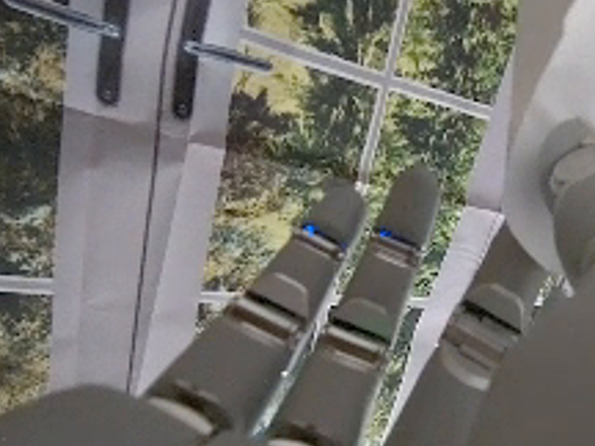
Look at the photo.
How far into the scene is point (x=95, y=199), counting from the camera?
About 20.2 inches from the camera.
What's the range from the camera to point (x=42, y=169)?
Somewhere near 19.7 inches.
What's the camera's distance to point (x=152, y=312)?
About 21.9 inches from the camera.
